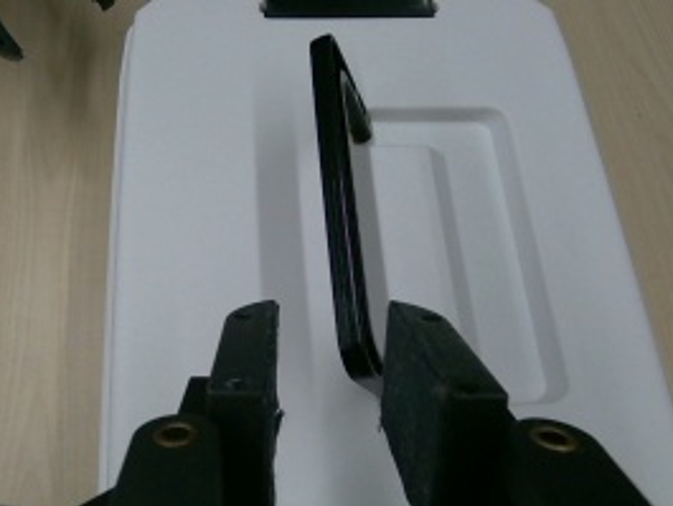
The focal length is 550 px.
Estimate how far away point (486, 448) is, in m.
0.074
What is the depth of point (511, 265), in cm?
19.1
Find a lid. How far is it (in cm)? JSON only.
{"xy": [184, 189], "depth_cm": 18.8}
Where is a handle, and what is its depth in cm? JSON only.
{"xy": [346, 217], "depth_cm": 15.3}
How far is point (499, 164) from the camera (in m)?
0.205
